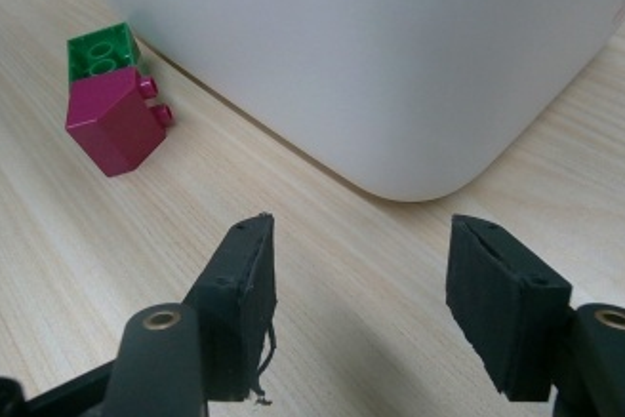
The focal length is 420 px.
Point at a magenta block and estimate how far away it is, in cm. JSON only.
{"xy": [115, 126], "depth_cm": 17.4}
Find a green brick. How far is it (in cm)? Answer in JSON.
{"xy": [103, 52], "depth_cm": 21.3}
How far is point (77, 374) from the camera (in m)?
0.140
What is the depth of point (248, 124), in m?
0.199
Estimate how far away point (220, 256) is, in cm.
8.2
